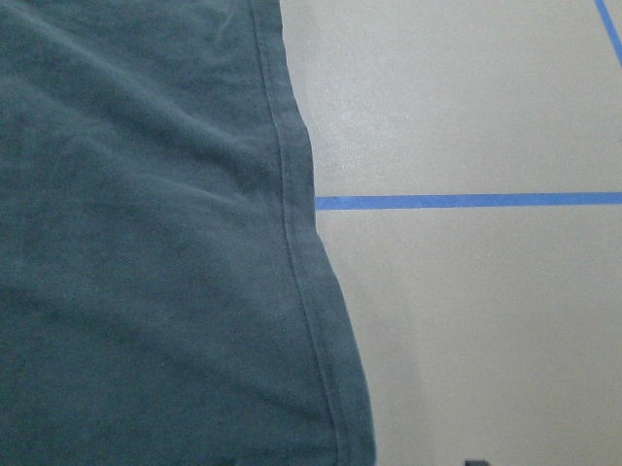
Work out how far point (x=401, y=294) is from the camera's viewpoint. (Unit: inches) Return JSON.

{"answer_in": 11.3}

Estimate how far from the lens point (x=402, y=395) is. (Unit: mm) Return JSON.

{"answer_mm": 265}

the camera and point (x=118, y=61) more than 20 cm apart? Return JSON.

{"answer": true}

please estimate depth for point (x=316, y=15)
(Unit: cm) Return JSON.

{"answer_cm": 37.4}

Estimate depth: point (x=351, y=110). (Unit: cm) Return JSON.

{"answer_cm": 34.0}

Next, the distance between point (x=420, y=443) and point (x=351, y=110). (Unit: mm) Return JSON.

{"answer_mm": 231}

